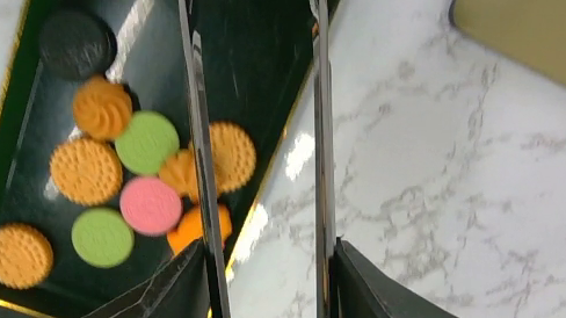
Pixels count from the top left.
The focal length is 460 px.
Where should a highlight box go to cover the pink cookie at (150, 203), left or right?
(1) right
(2) left
Answer: 2
If this photo were mirrored side-to-side, on which side of centre would the round orange cookie at (103, 105) be: right or left?
(1) right
(2) left
Answer: 1
If a level laser beam moves upward across the image from its bottom, which of the round orange cookie at (103, 105) or the pink cookie at (150, 203) does it cross first?
(1) the pink cookie
(2) the round orange cookie
Answer: 1
